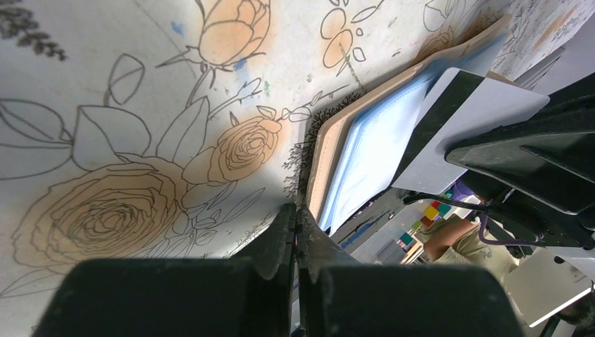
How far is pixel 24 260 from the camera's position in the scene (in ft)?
0.224

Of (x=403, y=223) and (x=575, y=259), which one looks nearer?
(x=575, y=259)

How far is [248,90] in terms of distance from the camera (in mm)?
80

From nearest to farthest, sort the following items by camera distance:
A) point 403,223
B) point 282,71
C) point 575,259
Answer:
point 282,71, point 575,259, point 403,223

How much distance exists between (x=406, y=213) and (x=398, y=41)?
0.435 m

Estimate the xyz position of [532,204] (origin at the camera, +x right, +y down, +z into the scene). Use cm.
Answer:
(24.3, 3.4, 31.0)

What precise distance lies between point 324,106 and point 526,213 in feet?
1.052

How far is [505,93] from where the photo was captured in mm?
136

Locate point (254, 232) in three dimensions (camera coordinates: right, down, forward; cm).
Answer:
(-2.1, 2.8, 14.3)

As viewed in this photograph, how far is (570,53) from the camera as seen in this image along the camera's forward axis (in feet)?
1.640

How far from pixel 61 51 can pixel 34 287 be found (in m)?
0.063

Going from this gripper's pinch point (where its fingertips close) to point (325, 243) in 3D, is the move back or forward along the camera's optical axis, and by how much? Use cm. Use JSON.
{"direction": "back", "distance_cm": 5.7}

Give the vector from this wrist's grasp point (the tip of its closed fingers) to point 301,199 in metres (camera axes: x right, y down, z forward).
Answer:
(0.003, -0.004, 0.007)

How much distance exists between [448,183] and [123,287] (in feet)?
0.700

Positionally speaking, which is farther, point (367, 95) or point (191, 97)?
point (367, 95)

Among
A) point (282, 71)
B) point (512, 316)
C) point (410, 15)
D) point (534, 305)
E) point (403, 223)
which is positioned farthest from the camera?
point (534, 305)

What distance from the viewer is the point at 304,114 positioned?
106mm

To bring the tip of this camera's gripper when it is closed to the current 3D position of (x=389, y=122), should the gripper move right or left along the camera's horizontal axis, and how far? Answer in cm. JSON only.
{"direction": "right", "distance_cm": 4.4}

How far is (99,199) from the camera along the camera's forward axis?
2.79 inches

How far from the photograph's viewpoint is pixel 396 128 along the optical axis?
0.147 metres

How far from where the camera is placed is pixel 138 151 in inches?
2.74

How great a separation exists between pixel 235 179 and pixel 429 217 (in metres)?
0.805

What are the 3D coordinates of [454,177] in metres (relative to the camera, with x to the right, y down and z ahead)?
(0.103, 0.004, 0.200)

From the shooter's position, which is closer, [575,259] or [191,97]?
[191,97]

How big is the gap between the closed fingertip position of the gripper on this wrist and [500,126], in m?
0.114

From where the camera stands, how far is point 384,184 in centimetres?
19.2

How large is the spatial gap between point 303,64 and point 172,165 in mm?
46
